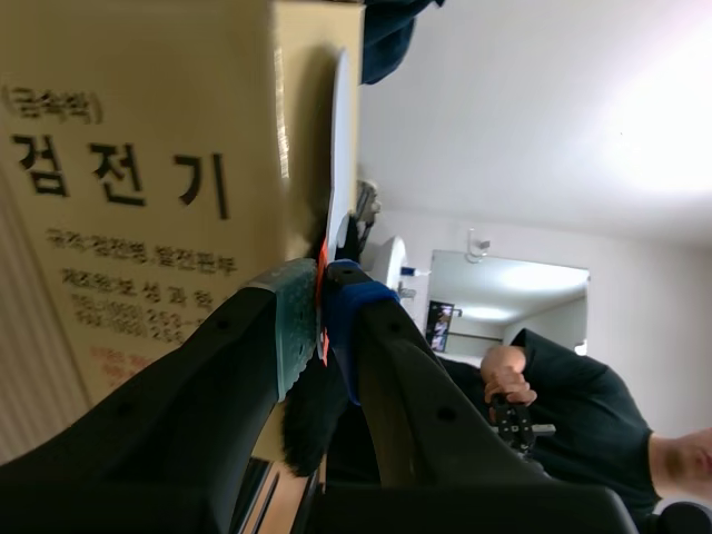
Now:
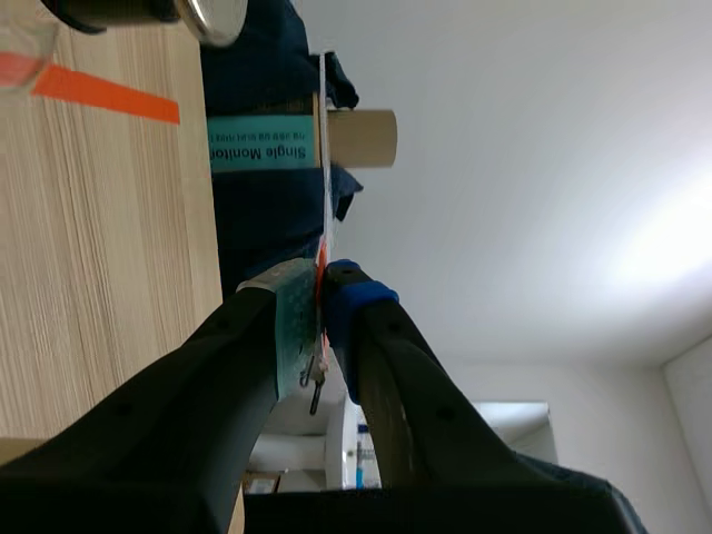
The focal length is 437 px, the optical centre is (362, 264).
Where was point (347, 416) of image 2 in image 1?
[393, 256]
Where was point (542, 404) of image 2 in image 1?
[582, 271]
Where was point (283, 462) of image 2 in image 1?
hidden
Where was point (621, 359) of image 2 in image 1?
[677, 238]
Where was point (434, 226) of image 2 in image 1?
[518, 57]
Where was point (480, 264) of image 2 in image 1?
[557, 109]
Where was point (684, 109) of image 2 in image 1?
out of view
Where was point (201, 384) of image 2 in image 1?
on the gripper
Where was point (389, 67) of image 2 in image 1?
out of view
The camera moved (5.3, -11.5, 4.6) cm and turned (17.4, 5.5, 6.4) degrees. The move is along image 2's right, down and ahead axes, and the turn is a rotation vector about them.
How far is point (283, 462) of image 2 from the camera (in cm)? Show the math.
Same point in image 1: hidden, so can't triangulate
Estimated depth ≈ 215.0 cm
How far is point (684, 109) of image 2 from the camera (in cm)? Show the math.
Same point in image 1: out of view, so can't triangulate
Estimated depth ≈ 96.5 cm
